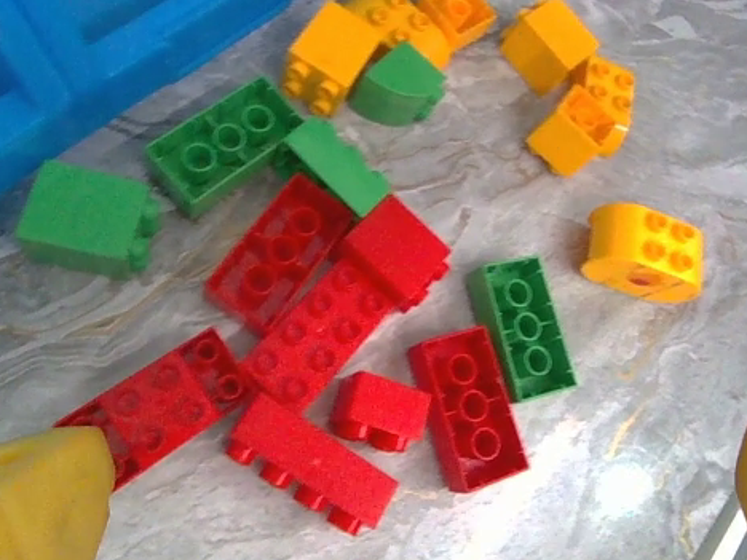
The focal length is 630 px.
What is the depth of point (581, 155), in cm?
33.2
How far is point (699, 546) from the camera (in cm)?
30.5
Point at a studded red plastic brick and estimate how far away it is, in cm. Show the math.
Pixel: (334, 477)
Edges: (241, 420), (381, 514)
Size in the image = √((381 - 241)² + (514 - 420)²) = 169 px
True size ≈ 6.3 cm
Depth = focal length · true size / size in the image = 630 · 6.3 / 169 = 23.5 cm
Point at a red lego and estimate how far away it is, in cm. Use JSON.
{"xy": [377, 410], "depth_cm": 24.3}
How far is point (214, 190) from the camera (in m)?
0.261
